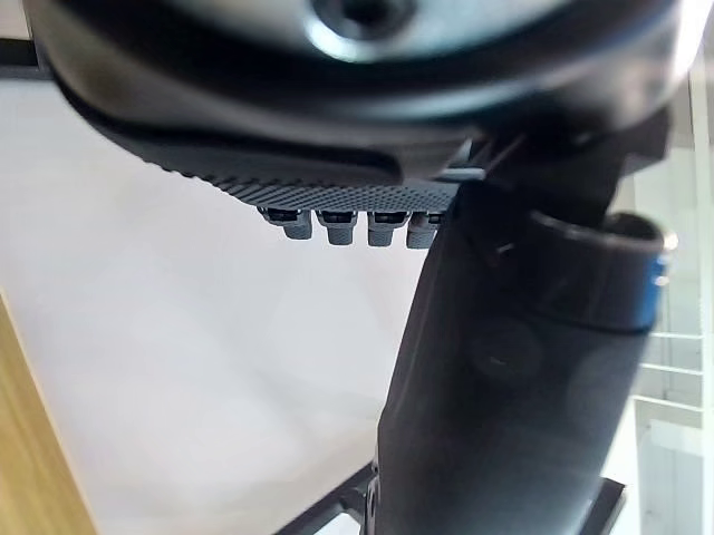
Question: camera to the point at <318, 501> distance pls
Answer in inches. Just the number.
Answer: 19

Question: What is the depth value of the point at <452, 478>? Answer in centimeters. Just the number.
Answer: 5

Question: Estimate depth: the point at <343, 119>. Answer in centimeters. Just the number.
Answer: 4

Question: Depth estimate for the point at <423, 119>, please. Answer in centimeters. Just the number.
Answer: 4

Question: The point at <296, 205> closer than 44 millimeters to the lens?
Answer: no

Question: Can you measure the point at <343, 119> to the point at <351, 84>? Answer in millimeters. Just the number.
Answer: 4

